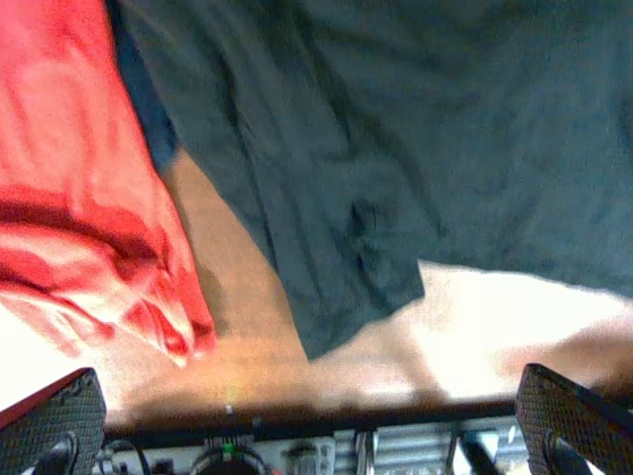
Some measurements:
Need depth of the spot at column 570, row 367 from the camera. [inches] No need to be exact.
Approximately 18 in
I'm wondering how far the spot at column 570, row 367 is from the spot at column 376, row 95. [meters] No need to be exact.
Approximately 0.35 m
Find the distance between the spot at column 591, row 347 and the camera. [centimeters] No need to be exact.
Approximately 44 cm
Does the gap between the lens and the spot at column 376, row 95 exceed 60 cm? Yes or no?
No
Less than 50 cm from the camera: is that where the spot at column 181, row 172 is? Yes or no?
Yes
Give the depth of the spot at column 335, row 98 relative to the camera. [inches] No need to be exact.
Approximately 12 in
